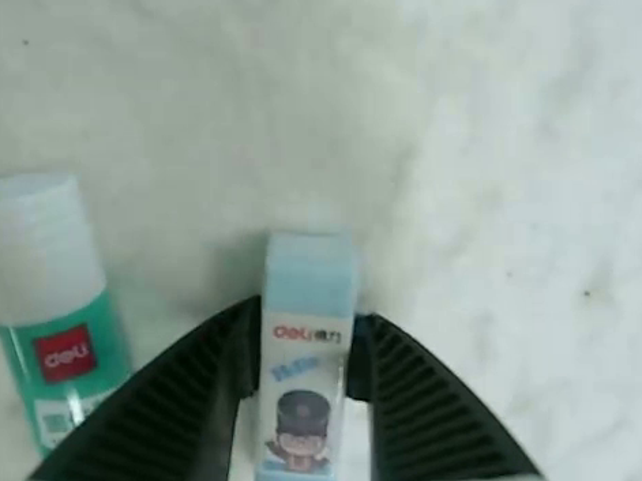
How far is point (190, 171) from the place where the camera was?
0.432 ft

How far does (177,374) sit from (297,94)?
6.0 centimetres

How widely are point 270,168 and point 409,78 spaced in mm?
35

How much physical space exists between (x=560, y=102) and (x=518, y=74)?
1.1 centimetres

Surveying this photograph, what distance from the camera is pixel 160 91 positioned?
125 mm

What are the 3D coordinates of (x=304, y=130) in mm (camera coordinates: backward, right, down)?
(-129, -3, -23)

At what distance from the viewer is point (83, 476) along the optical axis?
83mm

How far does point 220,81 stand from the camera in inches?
4.89

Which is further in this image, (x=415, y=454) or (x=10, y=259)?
(x=10, y=259)

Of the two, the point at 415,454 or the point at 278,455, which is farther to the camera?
the point at 278,455

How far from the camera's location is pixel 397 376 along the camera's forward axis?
10.9 centimetres

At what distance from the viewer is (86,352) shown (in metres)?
0.137

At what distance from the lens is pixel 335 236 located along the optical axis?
138 mm

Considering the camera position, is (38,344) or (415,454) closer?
(415,454)

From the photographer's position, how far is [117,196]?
0.439 ft

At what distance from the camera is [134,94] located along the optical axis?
0.125 m

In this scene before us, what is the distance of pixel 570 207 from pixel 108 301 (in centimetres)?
10.6

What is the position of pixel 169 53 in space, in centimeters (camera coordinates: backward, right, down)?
(-12.2, -3.0, -3.7)

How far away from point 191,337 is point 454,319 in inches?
2.53

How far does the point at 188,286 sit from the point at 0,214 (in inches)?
1.65

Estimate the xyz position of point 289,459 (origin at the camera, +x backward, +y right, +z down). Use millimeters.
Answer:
(-138, -7, 49)
